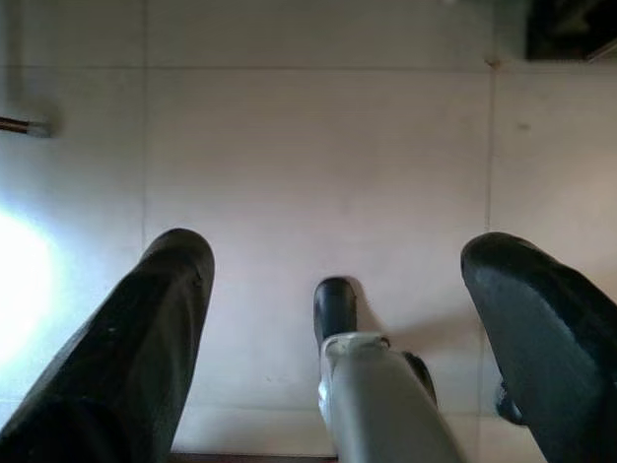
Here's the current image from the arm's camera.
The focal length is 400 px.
**Question:** Need depth of the surface at 347,237 from the camera. Give it in centimetres.
**Answer:** Roughly 68.4 cm

**Question:** what depth is the surface at 285,322 at
Give it in centimetres.
**Answer:** Roughly 68.7 cm

**Question:** How far is the surface at 153,296 from me, looking through this camera? Give it in centimetres.
**Answer:** Roughly 7.0 cm

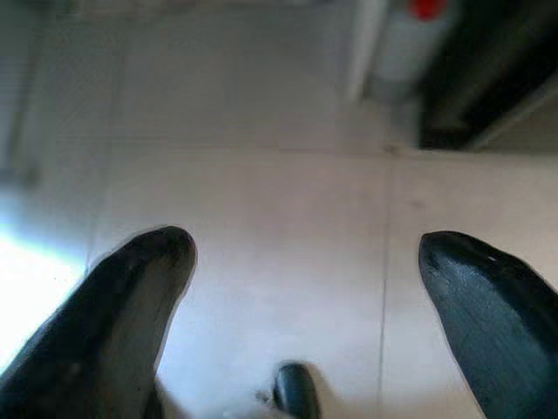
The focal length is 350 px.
**Question:** Need depth of the surface at 489,304 from the camera. Give it in centimetres.
**Answer:** Roughly 7.0 cm

**Question:** what depth is the surface at 398,225 at
Give it in centimetres.
**Answer:** Roughly 70.6 cm

**Question:** How far is the surface at 49,40 from me, looking through this camera? Give it in centimetres.
**Answer:** Roughly 84.8 cm

